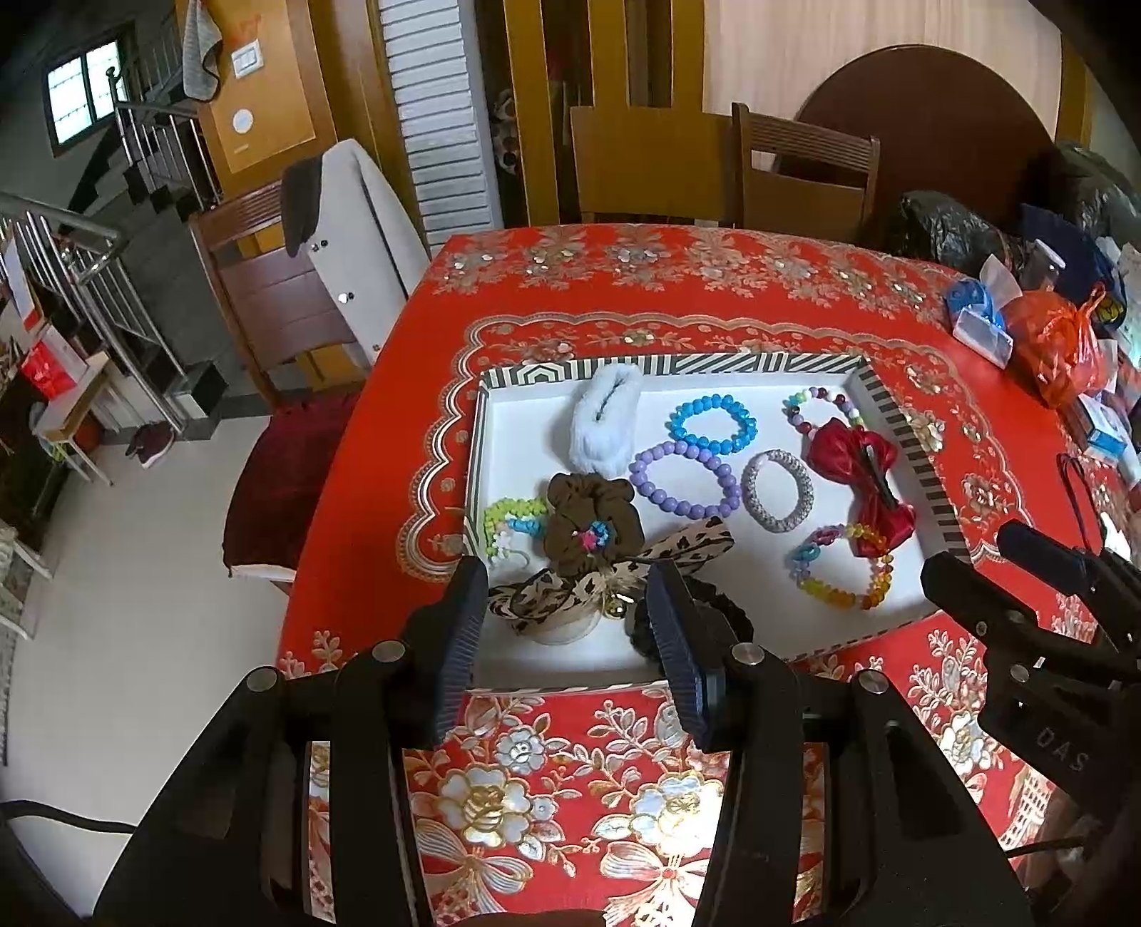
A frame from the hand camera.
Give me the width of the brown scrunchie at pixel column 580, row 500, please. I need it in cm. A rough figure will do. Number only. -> 5
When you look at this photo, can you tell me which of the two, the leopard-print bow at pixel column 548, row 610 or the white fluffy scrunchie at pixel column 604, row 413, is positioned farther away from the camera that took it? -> white fluffy scrunchie
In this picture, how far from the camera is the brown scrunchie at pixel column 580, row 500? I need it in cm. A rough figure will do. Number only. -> 26
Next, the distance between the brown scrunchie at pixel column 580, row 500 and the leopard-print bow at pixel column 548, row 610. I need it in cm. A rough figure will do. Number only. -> 8
